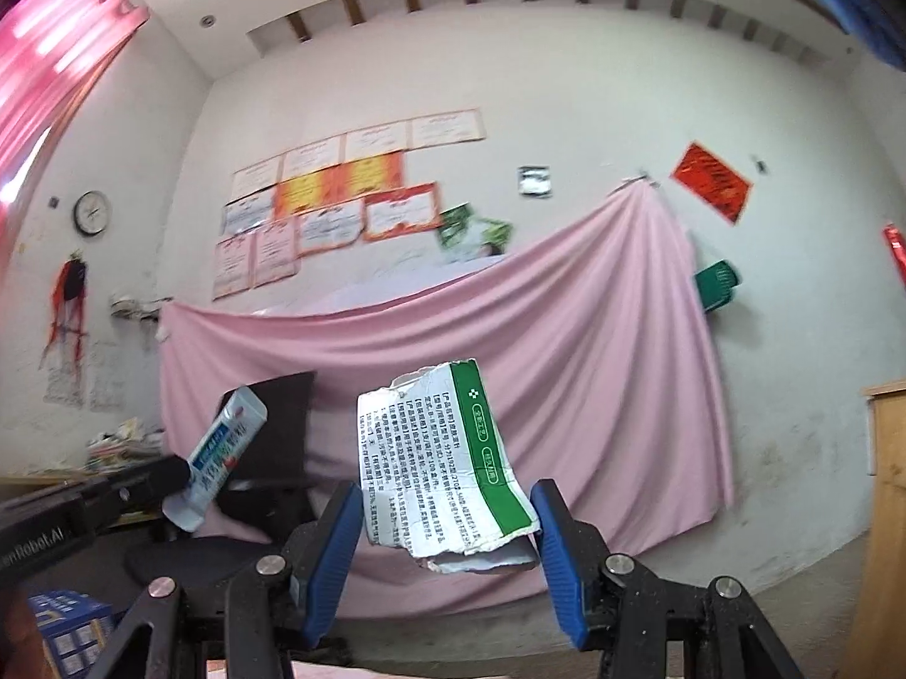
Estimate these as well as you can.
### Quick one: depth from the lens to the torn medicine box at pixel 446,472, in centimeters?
12.1

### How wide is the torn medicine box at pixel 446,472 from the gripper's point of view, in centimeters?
5.0

